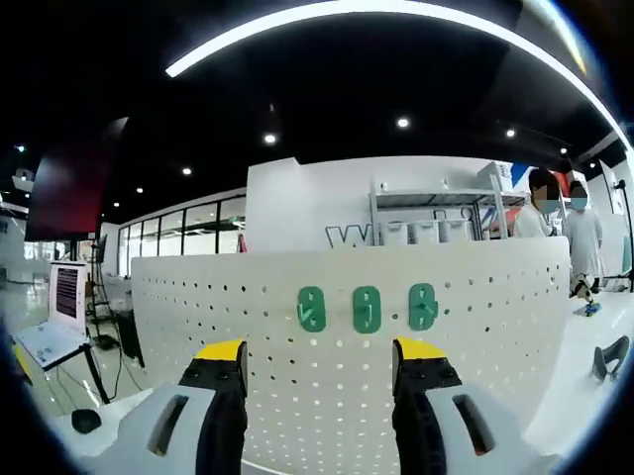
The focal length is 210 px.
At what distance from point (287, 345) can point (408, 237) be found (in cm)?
210.1

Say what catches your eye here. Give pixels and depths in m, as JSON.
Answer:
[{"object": "white perforated pegboard panel", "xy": [296, 327], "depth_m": 0.196}]

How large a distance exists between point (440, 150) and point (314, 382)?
3.222m

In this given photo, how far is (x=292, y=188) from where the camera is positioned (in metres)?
2.699

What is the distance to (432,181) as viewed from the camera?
2.454 m

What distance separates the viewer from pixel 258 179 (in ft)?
9.043

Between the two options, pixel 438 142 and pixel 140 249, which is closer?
pixel 438 142

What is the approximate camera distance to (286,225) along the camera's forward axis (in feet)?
8.767

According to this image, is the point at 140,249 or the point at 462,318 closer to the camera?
the point at 462,318

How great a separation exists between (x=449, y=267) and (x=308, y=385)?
0.609 ft

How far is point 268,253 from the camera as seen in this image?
208 mm

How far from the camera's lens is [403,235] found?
6.400ft

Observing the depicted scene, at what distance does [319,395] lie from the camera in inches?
7.24

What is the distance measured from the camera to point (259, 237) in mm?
2685

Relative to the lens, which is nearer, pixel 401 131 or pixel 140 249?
pixel 401 131

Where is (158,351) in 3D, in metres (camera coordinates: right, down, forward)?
(-0.285, 0.188, 0.249)

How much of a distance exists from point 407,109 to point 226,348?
2.808m

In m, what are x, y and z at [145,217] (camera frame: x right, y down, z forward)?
(-4.968, -0.791, 4.374)
